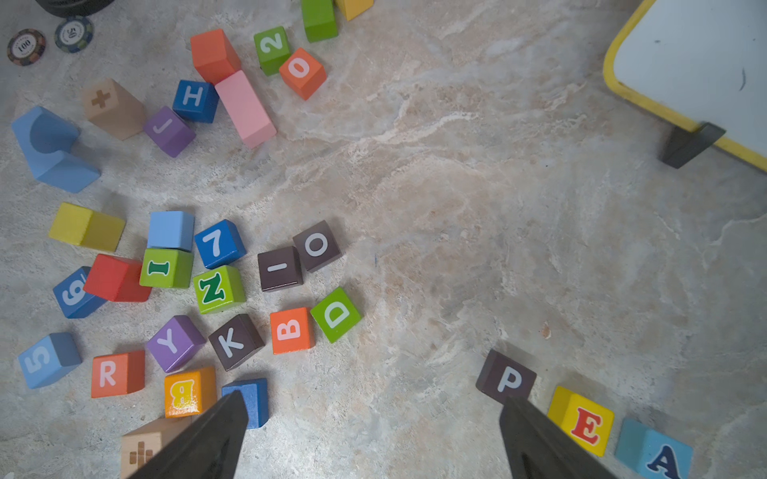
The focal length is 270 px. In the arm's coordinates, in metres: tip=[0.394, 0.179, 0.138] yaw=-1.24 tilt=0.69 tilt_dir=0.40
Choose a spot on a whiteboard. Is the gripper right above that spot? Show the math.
Whiteboard: at (691, 57)
Where the gripper would land: (382, 359)
Error right in the picture ≈ 0.212 m
Error up in the picture ≈ 0.194 m
Picture right, in the arm's axes = (cos(yaw), sin(yaw)) = (cos(-1.24), sin(-1.24)) = (0.325, -0.946)
Picture up, in the arm's axes = (-sin(yaw), cos(yaw)) = (0.946, 0.325)
Move = error right × picture right + error up × picture up = 0.212 × (0.325, -0.946) + 0.194 × (0.946, 0.325) = (0.252, -0.138) m
Target = tip + move = (0.394, 0.179) + (0.252, -0.138) = (0.646, 0.041) m
Length of the move = √(0.252² + (-0.138)²) = 0.287 m
Lined up (within 0.02 m)? 0.287 ≥ 0.02, so no
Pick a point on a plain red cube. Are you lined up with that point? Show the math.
Plain red cube: at (116, 273)
Where the gripper would land: (382, 359)
Error right in the picture ≈ -0.209 m
Error up in the picture ≈ 0.060 m
Picture right, in the arm's axes = (cos(yaw), sin(yaw)) = (cos(-1.24), sin(-1.24)) = (0.325, -0.946)
Picture up, in the arm's axes = (-sin(yaw), cos(yaw)) = (0.946, 0.325)
Move = error right × picture right + error up × picture up = -0.209 × (0.325, -0.946) + 0.060 × (0.946, 0.325) = (-0.011, 0.217) m
Target = tip + move = (0.394, 0.179) + (-0.011, 0.217) = (0.383, 0.396) m
Length of the move = √((-0.011)² + 0.217²) = 0.217 m
Lined up (within 0.02 m)? 0.217 ≥ 0.02, so no
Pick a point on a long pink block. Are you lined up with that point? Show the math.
Long pink block: at (238, 97)
Where the gripper would land: (382, 359)
Error right in the picture ≈ -0.131 m
Error up in the picture ≈ 0.213 m
Picture right, in the arm's axes = (cos(yaw), sin(yaw)) = (cos(-1.24), sin(-1.24)) = (0.325, -0.946)
Picture up, in the arm's axes = (-sin(yaw), cos(yaw)) = (0.946, 0.325)
Move = error right × picture right + error up × picture up = -0.131 × (0.325, -0.946) + 0.213 × (0.946, 0.325) = (0.159, 0.193) m
Target = tip + move = (0.394, 0.179) + (0.159, 0.193) = (0.553, 0.372) m
Length of the move = √(0.159² + 0.193²) = 0.250 m
Lined up (within 0.02 m)? 0.250 ≥ 0.02, so no
